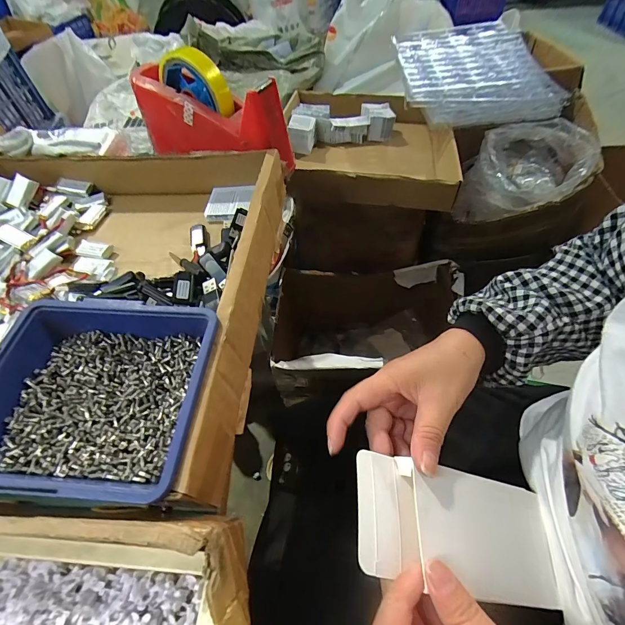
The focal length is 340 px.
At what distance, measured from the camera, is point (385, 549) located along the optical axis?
200 mm

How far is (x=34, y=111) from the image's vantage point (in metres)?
1.327

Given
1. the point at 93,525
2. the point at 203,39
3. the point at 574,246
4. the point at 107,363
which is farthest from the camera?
the point at 203,39

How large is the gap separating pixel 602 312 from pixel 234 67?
1389mm

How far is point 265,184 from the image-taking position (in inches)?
13.11

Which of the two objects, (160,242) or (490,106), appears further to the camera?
(490,106)

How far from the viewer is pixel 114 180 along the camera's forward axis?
1.349ft

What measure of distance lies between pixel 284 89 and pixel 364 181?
2.397 feet

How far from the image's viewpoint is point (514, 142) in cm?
74.2

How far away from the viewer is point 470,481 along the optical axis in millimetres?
240

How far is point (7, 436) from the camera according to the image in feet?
0.693

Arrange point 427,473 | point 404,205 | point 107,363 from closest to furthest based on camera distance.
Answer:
point 427,473 < point 107,363 < point 404,205

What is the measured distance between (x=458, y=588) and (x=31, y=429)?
26.9cm

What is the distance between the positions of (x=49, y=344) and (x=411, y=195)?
548mm

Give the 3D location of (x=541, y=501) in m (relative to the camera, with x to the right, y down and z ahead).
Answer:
(0.179, 0.148, 0.262)

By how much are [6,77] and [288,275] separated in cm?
135.7

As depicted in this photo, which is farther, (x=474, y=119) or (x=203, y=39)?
(x=203, y=39)

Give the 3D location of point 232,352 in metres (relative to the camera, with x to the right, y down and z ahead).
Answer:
(-0.057, 0.029, 0.240)

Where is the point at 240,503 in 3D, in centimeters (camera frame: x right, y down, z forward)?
(-18.7, 49.7, 87.5)

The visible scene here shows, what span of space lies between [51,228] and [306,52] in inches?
45.50

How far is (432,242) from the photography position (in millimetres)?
797

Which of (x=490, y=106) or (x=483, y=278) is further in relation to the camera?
(x=483, y=278)

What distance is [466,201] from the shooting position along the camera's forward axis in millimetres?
815
